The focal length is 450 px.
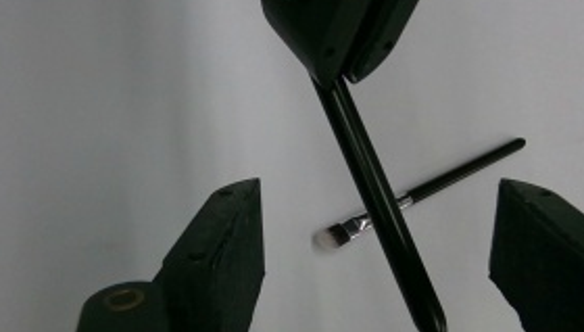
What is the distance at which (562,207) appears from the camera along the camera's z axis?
0.256ft

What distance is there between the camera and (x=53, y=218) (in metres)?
0.16

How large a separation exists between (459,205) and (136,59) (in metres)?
0.17

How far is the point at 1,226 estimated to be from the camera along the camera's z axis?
15.3cm

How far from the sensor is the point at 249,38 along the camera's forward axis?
0.661 ft

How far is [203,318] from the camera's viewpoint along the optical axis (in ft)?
0.23

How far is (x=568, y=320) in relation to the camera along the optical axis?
2.71 inches

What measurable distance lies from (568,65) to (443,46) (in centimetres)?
12.1

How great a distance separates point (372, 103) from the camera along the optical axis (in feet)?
0.74

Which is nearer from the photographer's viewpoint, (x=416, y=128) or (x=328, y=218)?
(x=328, y=218)

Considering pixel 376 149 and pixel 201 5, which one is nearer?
pixel 201 5

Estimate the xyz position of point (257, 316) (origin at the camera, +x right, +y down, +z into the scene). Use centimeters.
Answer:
(-1.3, 6.1, 18.2)

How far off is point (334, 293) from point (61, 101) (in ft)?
0.43

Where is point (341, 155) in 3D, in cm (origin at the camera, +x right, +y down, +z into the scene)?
(2.4, -0.5, 21.1)

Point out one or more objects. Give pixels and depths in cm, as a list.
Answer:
- handle (388, 218): 10.5 cm

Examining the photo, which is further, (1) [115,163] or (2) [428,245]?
(2) [428,245]

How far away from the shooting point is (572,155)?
290 mm

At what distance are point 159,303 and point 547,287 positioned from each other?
64 mm
